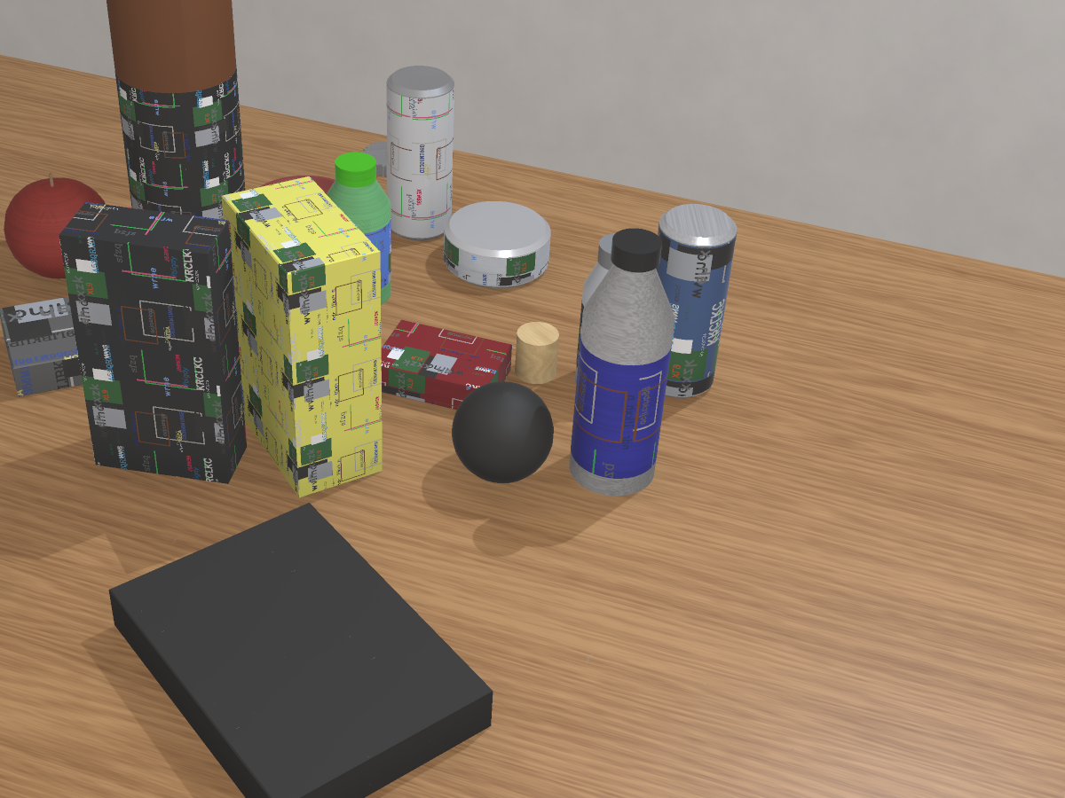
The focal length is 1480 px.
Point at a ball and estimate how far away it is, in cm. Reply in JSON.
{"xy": [502, 432], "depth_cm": 93.7}
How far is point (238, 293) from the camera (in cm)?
94.9
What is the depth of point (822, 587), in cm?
91.8
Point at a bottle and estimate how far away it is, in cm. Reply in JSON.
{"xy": [622, 371], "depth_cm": 91.5}
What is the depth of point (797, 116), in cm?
139.2
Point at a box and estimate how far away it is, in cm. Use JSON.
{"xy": [307, 332], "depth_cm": 88.6}
